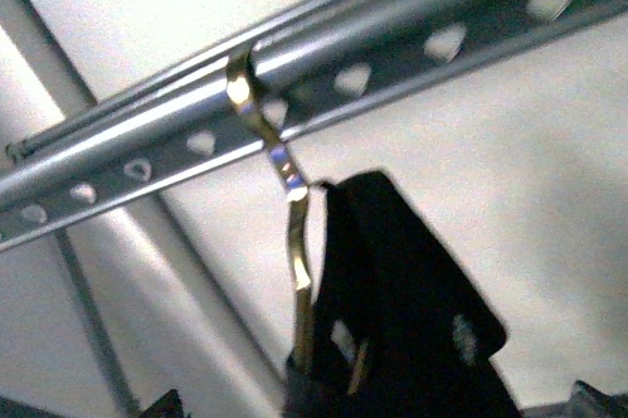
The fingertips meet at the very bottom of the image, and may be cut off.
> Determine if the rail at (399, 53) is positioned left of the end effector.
no
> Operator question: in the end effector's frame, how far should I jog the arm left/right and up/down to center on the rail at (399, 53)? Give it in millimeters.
right 31 and up 44
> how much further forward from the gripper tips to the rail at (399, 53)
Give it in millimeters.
215
